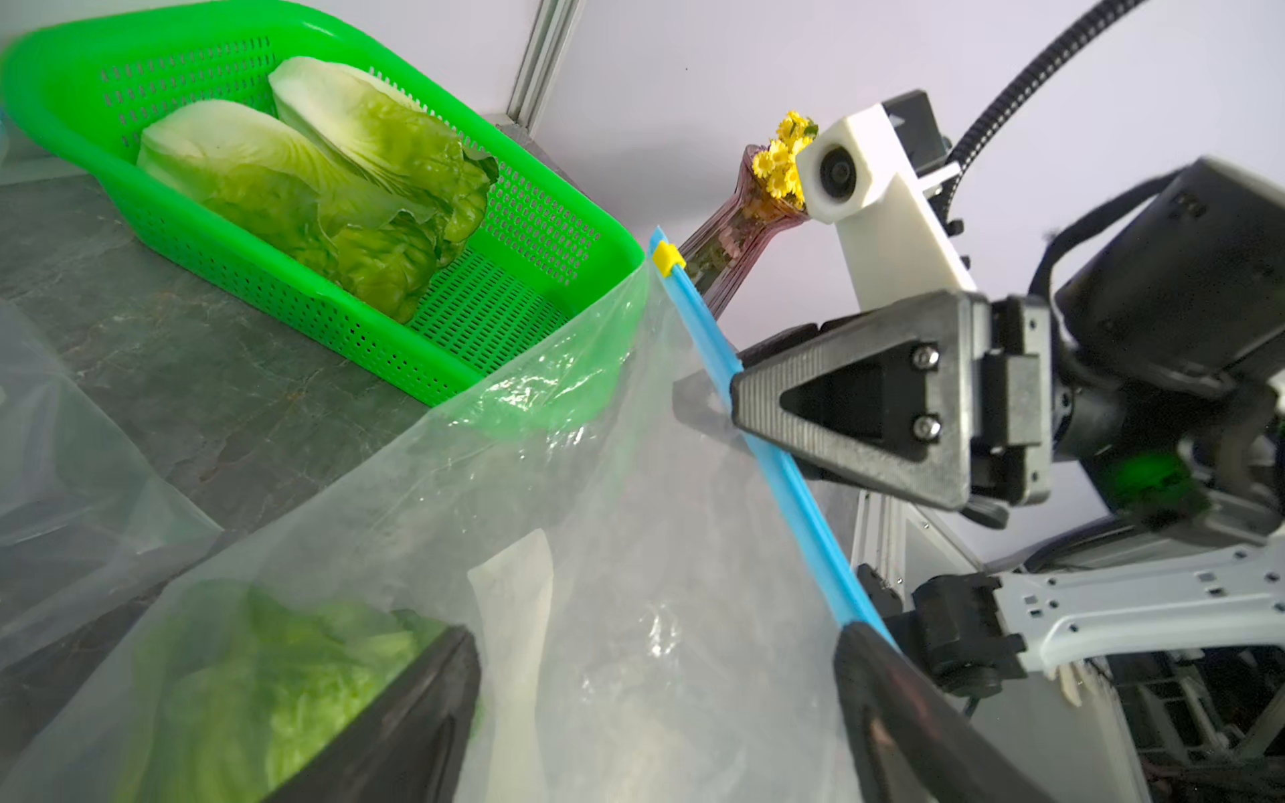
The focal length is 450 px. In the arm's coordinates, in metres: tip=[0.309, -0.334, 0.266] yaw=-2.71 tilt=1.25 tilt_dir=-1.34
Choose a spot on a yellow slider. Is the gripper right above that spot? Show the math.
Yellow slider: pixel (664, 258)
Spot straight below the gripper: (424, 760)
Offset right in the image ~ 0.003 m
Offset up in the image ~ 0.130 m
Image right, in the arm's axes = (cos(yaw), sin(yaw)) = (cos(-2.71), sin(-2.71)) = (-0.908, -0.418)
Image up, in the arm's axes = (-sin(yaw), cos(yaw)) = (0.418, -0.908)
Move = offset right * image right + offset up * image up = 0.003 * (-0.908, -0.418) + 0.130 * (0.418, -0.908) = (0.052, -0.119) m
New position = tip + move = (0.309, -0.334) + (0.052, -0.119) = (0.361, -0.453) m
Distance to move = sqrt(0.052**2 + (-0.119)**2) = 0.130 m
Lined up (within 0.02 m)? 0.130 >= 0.02, so no
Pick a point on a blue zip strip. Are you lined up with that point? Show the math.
Blue zip strip: pixel (800, 501)
Spot straight below the gripper: (424, 760)
Offset right in the image ~ 0.042 m
Offset up in the image ~ 0.039 m
Image right, in the arm's axes = (cos(yaw), sin(yaw)) = (cos(-2.71), sin(-2.71)) = (-0.908, -0.418)
Image up, in the arm's axes = (-sin(yaw), cos(yaw)) = (0.418, -0.908)
Move = offset right * image right + offset up * image up = 0.042 * (-0.908, -0.418) + 0.039 * (0.418, -0.908) = (-0.022, -0.053) m
New position = tip + move = (0.309, -0.334) + (-0.022, -0.053) = (0.287, -0.387) m
Distance to move = sqrt((-0.022)**2 + (-0.053)**2) = 0.057 m
Lined up (within 0.02 m)? 0.057 >= 0.02, so no
